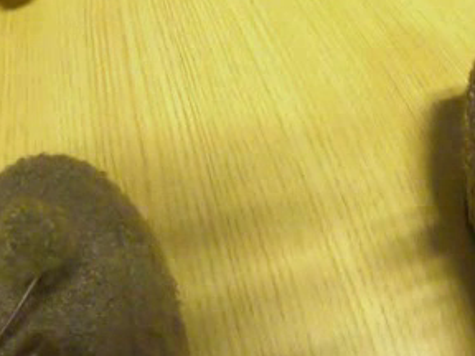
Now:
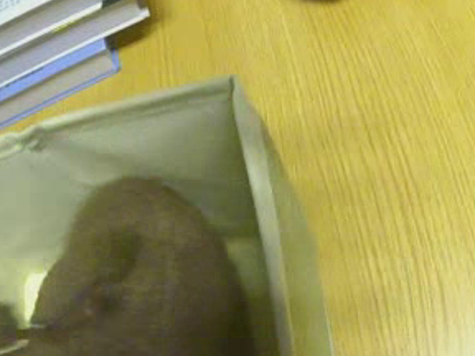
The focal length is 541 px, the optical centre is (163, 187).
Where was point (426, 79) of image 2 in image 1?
out of view
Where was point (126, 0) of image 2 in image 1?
out of view
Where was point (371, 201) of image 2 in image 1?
out of view
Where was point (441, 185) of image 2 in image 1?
out of view
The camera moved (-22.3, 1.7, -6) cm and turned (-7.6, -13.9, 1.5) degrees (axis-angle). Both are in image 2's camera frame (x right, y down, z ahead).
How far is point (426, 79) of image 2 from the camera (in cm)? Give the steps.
In image 1: out of view, so can't triangulate
Depth by eye: about 33.7 cm
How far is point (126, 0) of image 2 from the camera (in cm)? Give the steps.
In image 1: out of view, so can't triangulate
Depth by eye: about 38.4 cm
